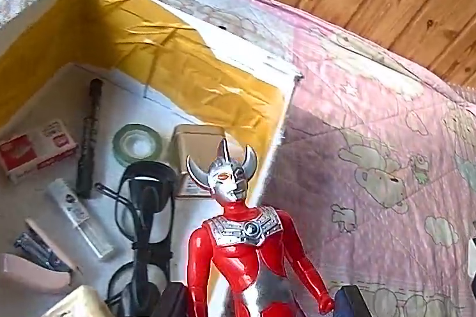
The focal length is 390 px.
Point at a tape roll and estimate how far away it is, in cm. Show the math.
Position in the image: (138, 142)
Opposite edges: (112, 147), (161, 137)
Size in pixels = √((161 - 112)² + (147 - 137)²) = 50 px
True size ≈ 4.8 cm
Depth = focal length · true size / size in pixels = 390 · 4.8 / 50 = 37.4 cm
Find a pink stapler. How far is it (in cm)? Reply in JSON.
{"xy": [36, 270], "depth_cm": 24.8}
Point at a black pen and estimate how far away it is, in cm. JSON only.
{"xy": [90, 136], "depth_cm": 33.3}
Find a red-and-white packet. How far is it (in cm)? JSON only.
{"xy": [36, 152], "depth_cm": 29.8}
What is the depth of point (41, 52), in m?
0.299
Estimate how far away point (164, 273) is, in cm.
30.5
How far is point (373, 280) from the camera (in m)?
0.395
